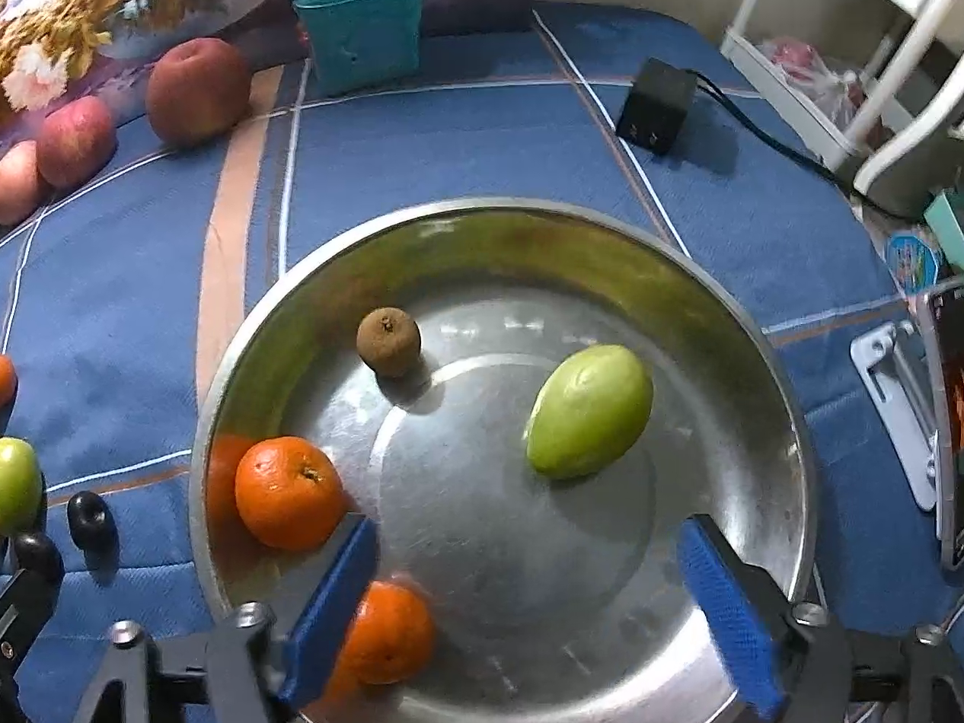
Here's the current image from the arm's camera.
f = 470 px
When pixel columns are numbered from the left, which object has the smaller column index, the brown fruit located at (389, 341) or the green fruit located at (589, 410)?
The brown fruit.

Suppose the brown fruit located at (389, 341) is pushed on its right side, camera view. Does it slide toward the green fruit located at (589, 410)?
No.

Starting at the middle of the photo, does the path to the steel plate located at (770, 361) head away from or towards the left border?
Away from.

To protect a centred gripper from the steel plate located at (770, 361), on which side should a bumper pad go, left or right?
Right.

